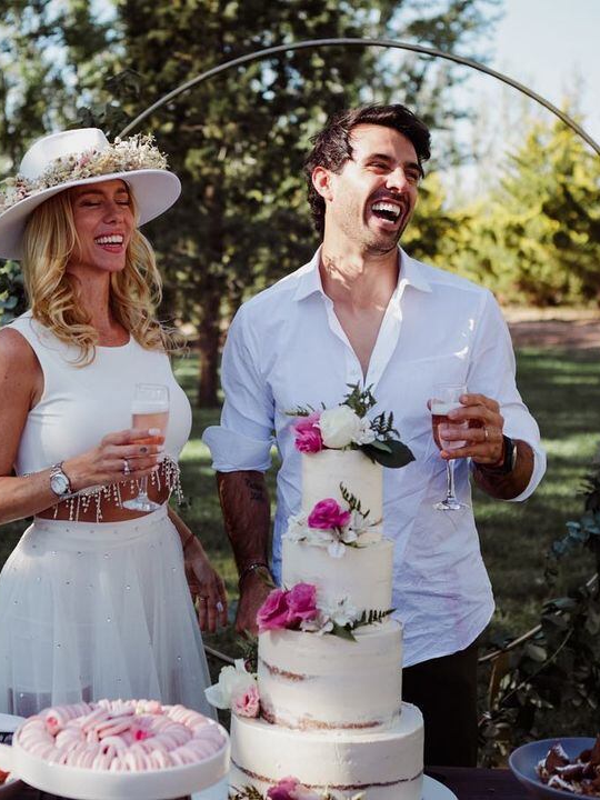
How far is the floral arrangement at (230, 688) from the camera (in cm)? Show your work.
Edges: (242, 659), (242, 716)
Physical span ≈ 11.5 cm
Apparent span = 716 - 659 = 57 px
Focal length ≈ 1200 px
Depth = focal length · physical span / apparent span = 1200 · 11.5 / 57 = 242.1 cm
